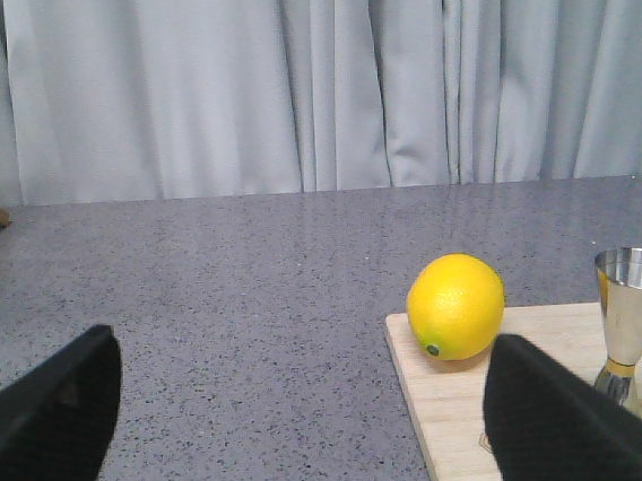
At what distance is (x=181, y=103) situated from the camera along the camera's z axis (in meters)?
0.70

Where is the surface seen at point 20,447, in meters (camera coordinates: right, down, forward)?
(-0.041, 0.028, 0.077)

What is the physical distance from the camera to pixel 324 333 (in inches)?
18.83

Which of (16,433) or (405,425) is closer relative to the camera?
(16,433)

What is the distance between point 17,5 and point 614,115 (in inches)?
29.64

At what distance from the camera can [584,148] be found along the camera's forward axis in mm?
769

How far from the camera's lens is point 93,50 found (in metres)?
0.65

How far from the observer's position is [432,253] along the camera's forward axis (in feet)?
1.96

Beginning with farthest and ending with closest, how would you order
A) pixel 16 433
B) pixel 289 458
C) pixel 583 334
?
pixel 583 334, pixel 289 458, pixel 16 433

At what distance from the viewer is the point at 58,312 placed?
0.52m

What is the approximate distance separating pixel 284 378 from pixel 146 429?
0.338 feet

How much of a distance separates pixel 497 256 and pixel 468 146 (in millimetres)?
213

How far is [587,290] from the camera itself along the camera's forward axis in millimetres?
530

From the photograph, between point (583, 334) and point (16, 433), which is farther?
point (583, 334)

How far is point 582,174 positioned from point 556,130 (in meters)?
0.07

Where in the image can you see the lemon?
[457,305]

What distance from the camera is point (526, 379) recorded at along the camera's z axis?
3.99 inches

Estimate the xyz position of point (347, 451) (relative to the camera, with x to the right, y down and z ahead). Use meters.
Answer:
(0.017, 0.135, 0.368)
